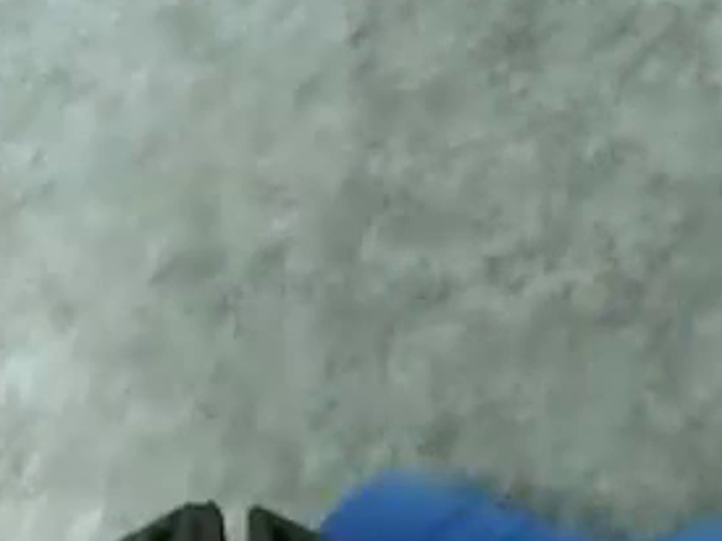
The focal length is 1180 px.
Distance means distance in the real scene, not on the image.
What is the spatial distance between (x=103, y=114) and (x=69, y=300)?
0.081ft

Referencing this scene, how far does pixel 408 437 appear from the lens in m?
0.147

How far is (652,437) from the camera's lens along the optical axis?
14.5cm

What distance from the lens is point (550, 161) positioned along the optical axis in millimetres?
148

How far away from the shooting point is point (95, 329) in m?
0.151

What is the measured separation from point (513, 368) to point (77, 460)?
0.057 meters

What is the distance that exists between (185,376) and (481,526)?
0.042 metres

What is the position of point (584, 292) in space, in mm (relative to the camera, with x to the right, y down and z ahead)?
(27, 3, 147)

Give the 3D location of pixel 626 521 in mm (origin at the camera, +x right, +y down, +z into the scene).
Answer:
(32, 30, 144)

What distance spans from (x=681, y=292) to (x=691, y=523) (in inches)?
1.09

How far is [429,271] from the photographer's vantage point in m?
0.148

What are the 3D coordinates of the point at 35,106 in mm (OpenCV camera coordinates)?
(-43, -21, 154)

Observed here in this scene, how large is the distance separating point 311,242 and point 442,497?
1.42 inches

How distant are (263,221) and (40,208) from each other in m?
0.030

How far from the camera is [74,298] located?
0.498ft

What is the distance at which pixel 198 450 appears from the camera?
0.488 ft

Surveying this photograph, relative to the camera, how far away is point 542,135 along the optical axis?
5.86 inches

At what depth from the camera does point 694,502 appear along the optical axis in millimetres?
143
